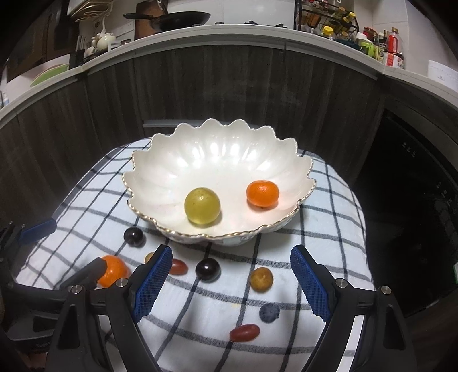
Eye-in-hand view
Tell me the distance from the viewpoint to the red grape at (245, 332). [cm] It's roughly 13.1cm from the lens.
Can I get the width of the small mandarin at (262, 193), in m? 0.046m, roughly.
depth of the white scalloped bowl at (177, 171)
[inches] Close to 12.4in.
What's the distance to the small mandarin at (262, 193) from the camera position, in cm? It's 23.7cm away.
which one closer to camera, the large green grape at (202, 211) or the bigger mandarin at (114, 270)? It's the bigger mandarin.
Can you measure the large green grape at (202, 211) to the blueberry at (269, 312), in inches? My estimate is 5.5in.
